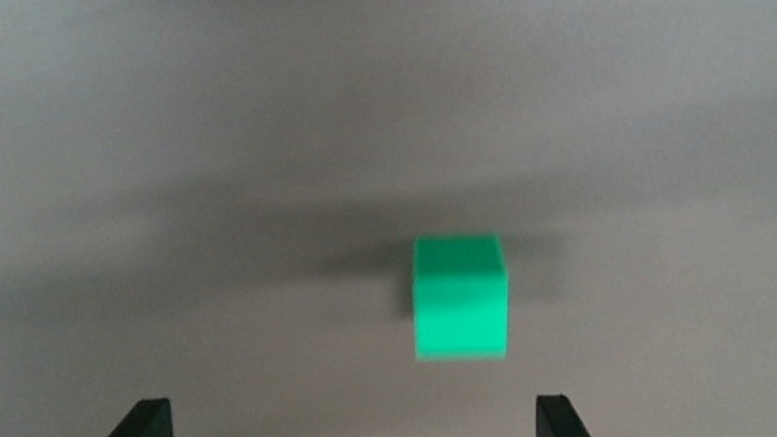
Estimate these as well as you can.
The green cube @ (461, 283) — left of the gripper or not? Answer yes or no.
No.
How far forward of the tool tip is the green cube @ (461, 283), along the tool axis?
0.070 m.
